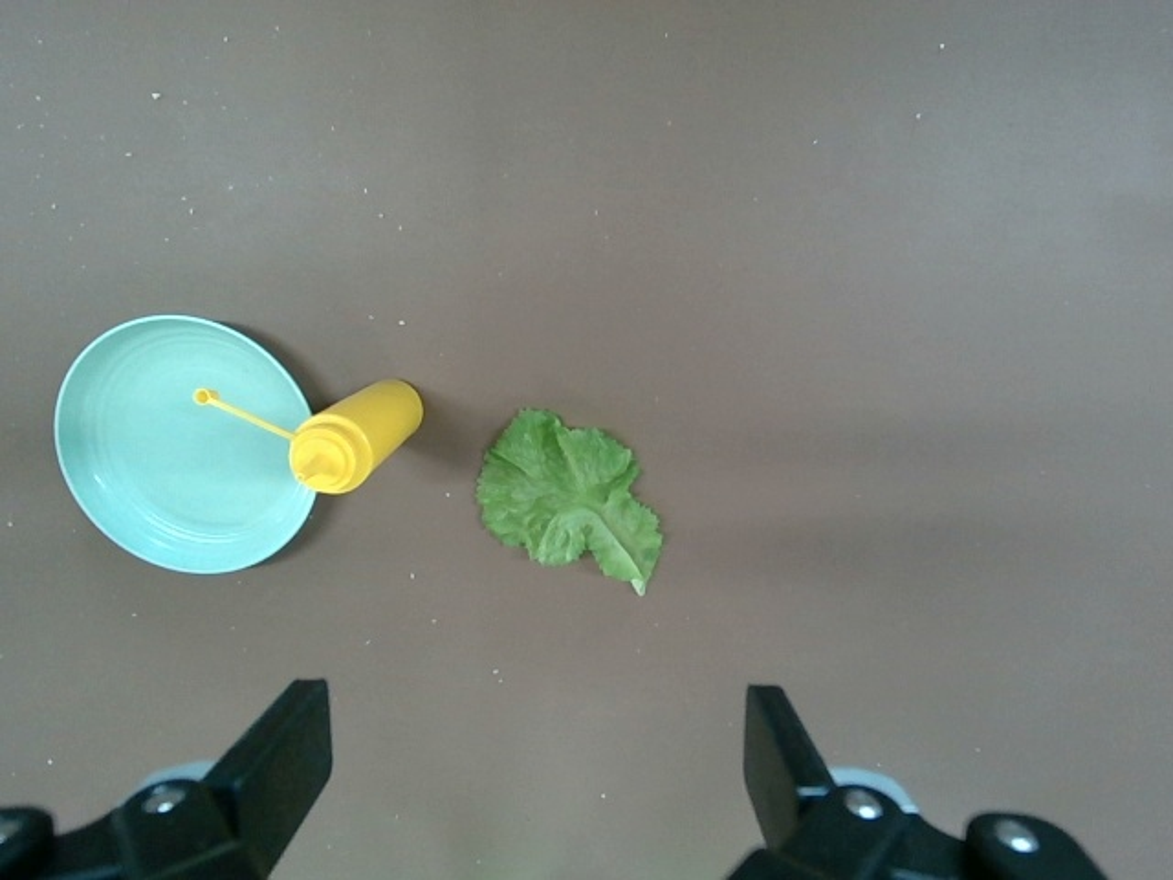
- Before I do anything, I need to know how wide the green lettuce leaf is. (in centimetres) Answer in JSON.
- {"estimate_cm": 14.7}
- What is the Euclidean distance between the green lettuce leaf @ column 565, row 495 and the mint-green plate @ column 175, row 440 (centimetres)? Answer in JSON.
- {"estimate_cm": 30.5}
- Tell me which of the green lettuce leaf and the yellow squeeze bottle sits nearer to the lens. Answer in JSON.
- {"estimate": "yellow squeeze bottle"}
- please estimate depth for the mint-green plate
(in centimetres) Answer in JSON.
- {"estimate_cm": 54.5}
